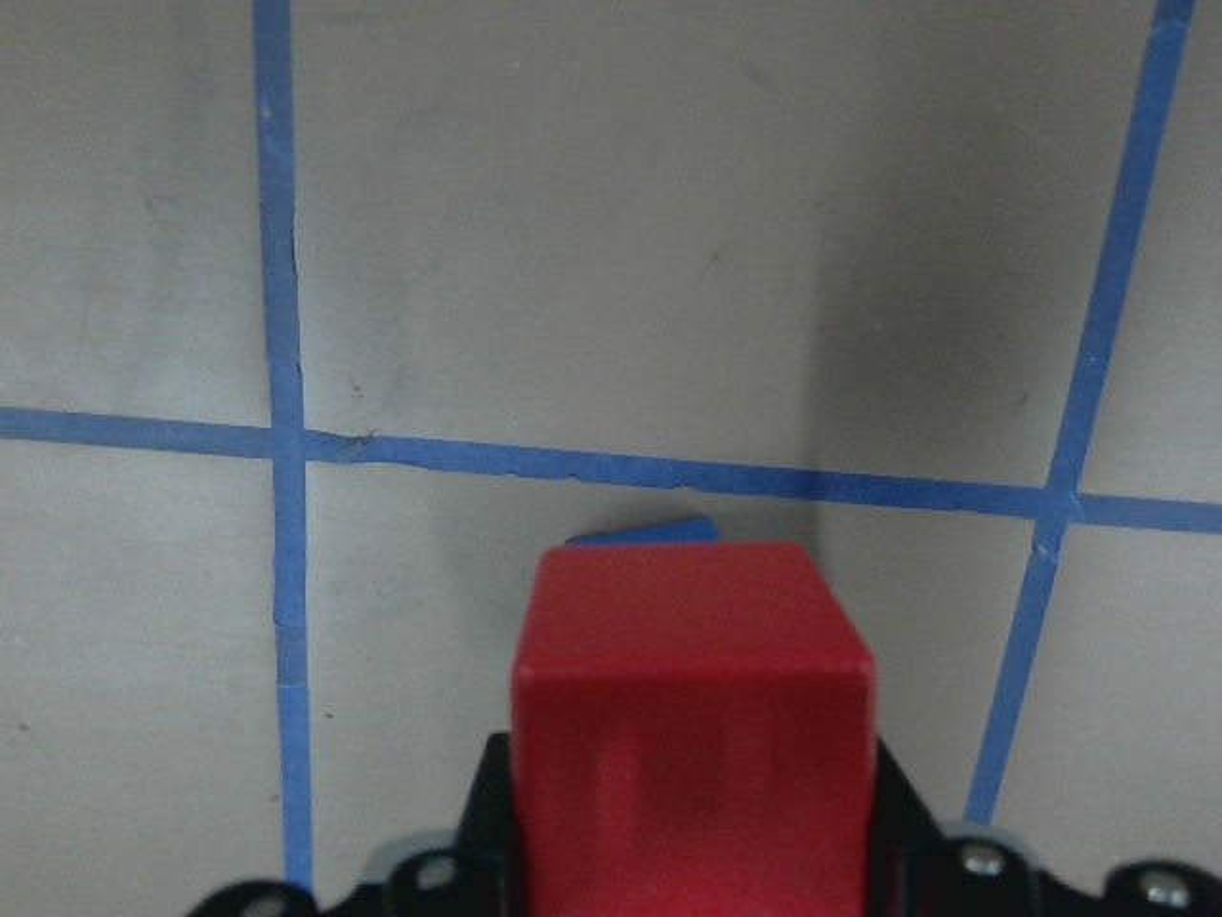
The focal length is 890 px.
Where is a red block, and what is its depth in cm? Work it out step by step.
Location: (694, 679)
Opposite edges: (512, 729), (873, 729)
Apparent size = 873 - 512 = 361 px
Real size ≈ 5.0 cm
Depth = focal length · real size / apparent size = 890 · 5.0 / 361 = 12.3 cm
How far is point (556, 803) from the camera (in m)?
0.12
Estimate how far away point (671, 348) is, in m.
0.26
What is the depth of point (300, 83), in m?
0.24
